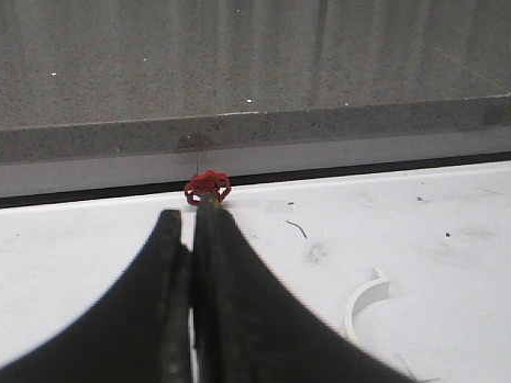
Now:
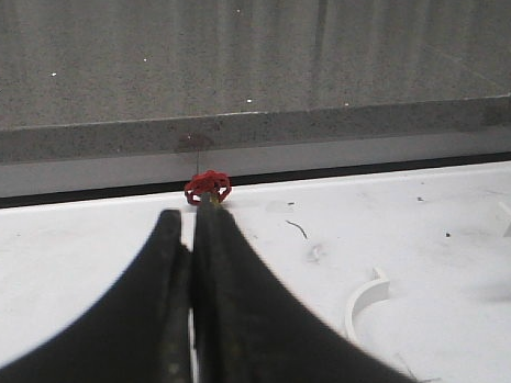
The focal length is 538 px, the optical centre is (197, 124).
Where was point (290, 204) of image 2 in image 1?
[290, 204]
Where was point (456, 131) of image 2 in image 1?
[456, 130]
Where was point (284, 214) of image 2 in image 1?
[283, 214]
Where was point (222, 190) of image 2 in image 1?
[222, 190]
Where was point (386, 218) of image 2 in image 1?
[386, 218]
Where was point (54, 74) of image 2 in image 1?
[54, 73]
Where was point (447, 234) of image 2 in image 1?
[447, 234]
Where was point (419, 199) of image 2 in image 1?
[419, 198]
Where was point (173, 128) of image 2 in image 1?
[172, 128]
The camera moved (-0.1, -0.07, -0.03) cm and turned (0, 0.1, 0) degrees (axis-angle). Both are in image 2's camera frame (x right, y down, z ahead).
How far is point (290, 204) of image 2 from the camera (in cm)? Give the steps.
Same point in image 1: (290, 204)
Lens distortion: small
Corrected for the turn = (290, 204) rotated by (0, -0.1, 0) degrees = (289, 204)
Shift in x = 289 − 290 = -1 px, too small to triangulate
Depth by eye ≈ 60.4 cm
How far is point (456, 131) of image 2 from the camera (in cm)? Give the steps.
Same point in image 1: (456, 130)
Lens distortion: small
Corrected for the turn = (456, 130) rotated by (0, -0.1, 0) degrees = (455, 130)
Shift in x = 455 − 456 = -1 px, too small to triangulate
Depth by eye ≈ 65.4 cm
